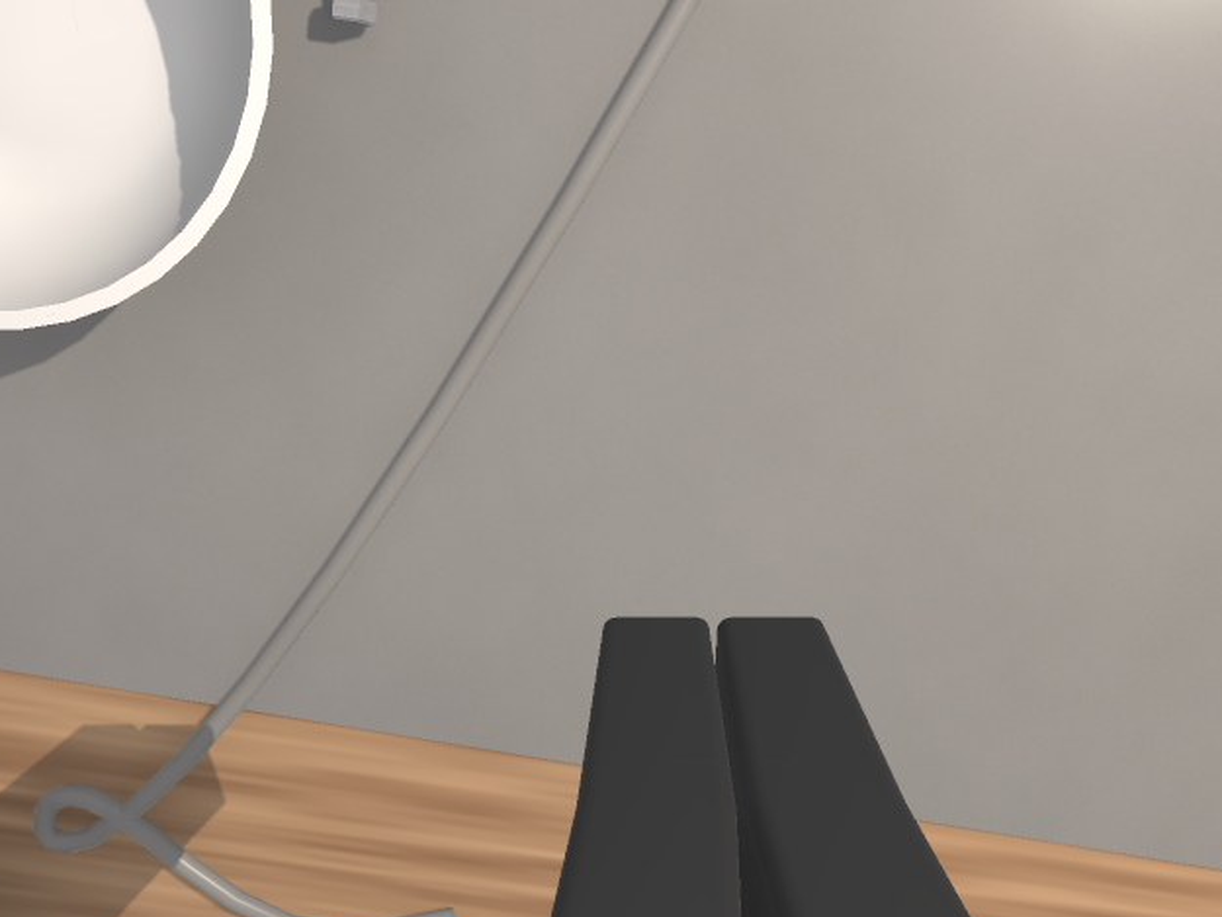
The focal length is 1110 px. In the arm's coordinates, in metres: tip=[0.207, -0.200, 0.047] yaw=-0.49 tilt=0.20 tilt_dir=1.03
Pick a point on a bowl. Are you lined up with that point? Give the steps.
Bowl: pixel (0, 145)
Going straight down, the gripper lands at: (648, 429)
Error right in the image ≈ -0.115 m
Error up in the image ≈ 0.053 m
Image right, in the arm's axes = (cos(yaw), sin(yaw)) = (cos(-0.49), sin(-0.49)) = (0.882, -0.471)
Image up, in the arm's axes = (-sin(yaw), cos(yaw)) = (0.471, 0.882)
Move = error right × image right + error up × image up = -0.115 × (0.882, -0.471) + 0.053 × (0.471, 0.882) = (-0.076, 0.101) m
Target = tip + move = (0.207, -0.200) + (-0.076, 0.101) = (0.131, -0.099) m
Distance to move = √((-0.076)² + 0.101²) = 0.126 m
Lined up (within 0.02 m)? 0.126 ≥ 0.02, so no
